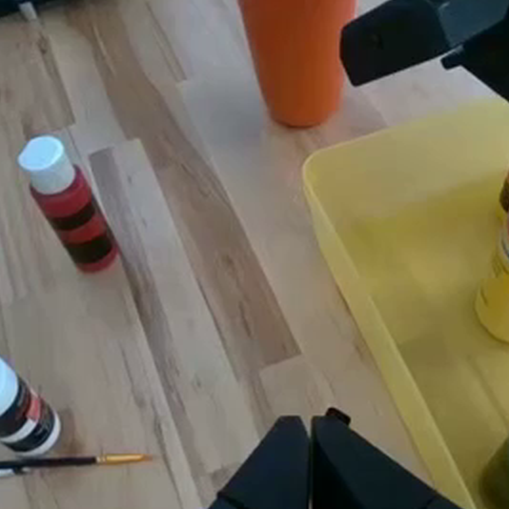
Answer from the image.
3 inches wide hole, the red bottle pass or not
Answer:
Yes
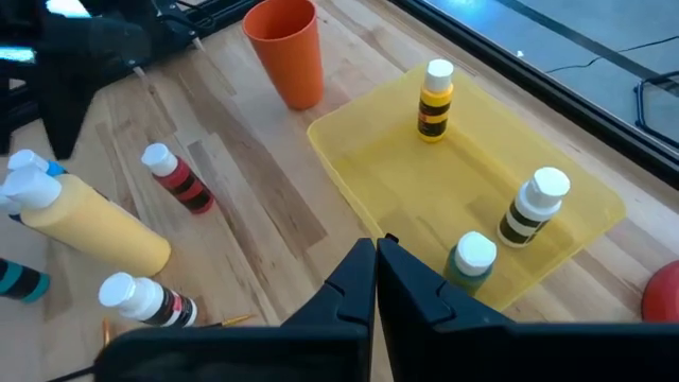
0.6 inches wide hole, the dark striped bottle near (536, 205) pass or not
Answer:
No
